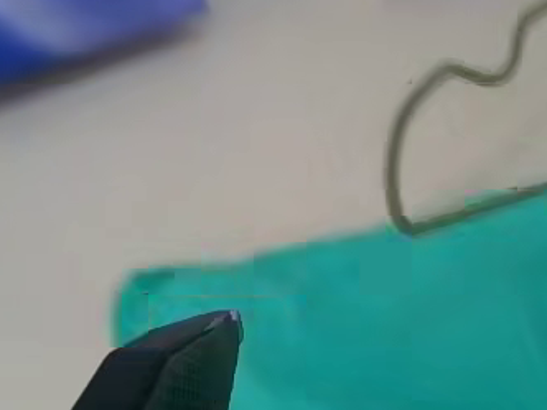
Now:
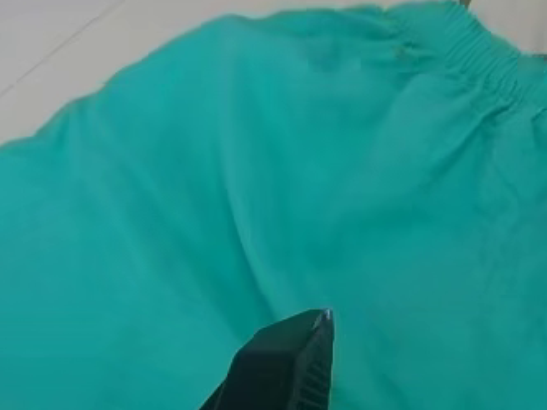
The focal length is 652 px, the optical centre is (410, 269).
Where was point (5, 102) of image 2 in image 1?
[429, 186]
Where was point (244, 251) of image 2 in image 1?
out of view
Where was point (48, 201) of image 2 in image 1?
[472, 287]
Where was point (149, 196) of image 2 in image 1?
out of view
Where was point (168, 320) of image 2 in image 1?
out of view
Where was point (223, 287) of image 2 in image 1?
out of view
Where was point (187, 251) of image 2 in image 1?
out of view
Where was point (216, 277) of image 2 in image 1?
out of view
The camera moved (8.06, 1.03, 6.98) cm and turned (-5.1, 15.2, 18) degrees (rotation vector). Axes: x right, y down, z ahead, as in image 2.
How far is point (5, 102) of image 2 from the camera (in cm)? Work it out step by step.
Match in image 1: (429, 186)
Lens distortion: too large to triangulate
Depth by eye ≈ 30.2 cm
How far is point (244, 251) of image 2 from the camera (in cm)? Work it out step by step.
Match in image 1: out of view, so can't triangulate
Depth by eye ≈ 22.8 cm
